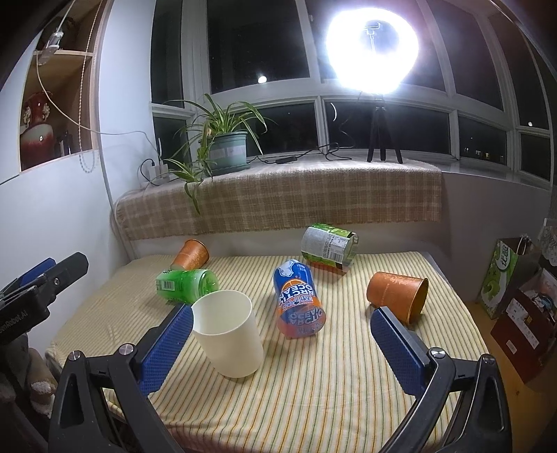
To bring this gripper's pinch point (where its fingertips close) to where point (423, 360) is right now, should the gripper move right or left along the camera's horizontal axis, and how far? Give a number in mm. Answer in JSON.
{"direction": "right", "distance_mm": 52}

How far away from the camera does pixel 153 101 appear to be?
807 mm

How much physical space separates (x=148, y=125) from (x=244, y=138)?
1.571 ft

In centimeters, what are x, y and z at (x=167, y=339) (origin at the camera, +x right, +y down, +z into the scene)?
(-4.9, 4.3, 7.7)

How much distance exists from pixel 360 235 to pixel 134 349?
49.1 cm

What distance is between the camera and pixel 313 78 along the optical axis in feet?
2.99

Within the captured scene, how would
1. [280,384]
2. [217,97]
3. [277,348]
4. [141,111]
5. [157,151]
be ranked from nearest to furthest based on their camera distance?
[280,384] → [277,348] → [141,111] → [157,151] → [217,97]

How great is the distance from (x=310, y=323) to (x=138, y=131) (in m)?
0.87

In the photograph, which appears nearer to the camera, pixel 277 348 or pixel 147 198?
pixel 277 348

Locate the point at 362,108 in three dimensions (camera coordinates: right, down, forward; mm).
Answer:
(470, -757, 980)

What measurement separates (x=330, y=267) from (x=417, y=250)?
257mm

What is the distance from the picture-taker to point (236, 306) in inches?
9.76

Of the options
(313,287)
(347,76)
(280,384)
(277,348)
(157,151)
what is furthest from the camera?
(157,151)

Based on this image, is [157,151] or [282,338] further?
[157,151]

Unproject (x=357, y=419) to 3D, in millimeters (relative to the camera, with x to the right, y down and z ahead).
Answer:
(82, 189, 159)

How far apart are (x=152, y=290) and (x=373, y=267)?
1.611ft

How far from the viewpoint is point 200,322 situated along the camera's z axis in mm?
232

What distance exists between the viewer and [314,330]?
0.28m

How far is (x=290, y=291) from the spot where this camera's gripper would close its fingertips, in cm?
16.5

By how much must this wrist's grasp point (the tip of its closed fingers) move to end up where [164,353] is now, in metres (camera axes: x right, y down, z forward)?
(-0.050, 0.011, -0.057)

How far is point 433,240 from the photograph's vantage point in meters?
0.46

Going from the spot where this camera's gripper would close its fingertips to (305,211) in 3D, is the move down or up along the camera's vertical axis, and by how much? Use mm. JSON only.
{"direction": "up", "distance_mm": 104}

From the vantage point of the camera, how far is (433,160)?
1.01m

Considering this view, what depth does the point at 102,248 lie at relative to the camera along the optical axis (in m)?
0.50

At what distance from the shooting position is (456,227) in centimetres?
43.3

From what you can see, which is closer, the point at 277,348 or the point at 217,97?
the point at 277,348

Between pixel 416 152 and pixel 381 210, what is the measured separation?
0.95m
